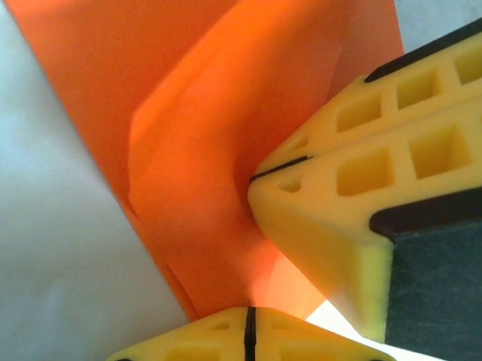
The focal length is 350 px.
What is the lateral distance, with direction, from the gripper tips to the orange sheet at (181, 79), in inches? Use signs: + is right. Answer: -0.6
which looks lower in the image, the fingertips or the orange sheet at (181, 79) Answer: the fingertips
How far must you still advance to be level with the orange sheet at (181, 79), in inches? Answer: 0.3
